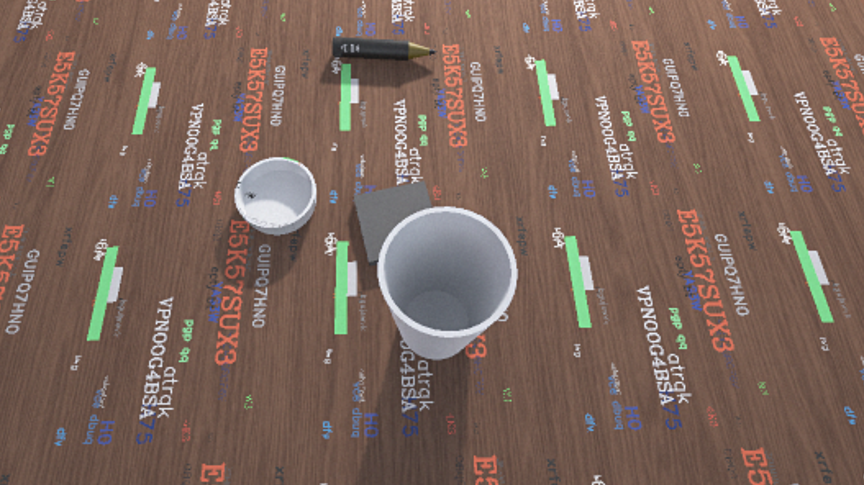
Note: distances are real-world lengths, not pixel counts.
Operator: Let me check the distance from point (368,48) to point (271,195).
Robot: About 156 mm
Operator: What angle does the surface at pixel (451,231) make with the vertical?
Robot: About 6°
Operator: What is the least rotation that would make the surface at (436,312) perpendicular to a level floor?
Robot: About 90°
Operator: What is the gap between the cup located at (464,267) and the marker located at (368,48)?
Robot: About 205 mm
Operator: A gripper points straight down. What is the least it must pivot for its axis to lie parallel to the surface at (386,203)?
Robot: About 90°
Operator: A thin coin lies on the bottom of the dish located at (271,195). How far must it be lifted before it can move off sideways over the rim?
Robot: About 13 mm
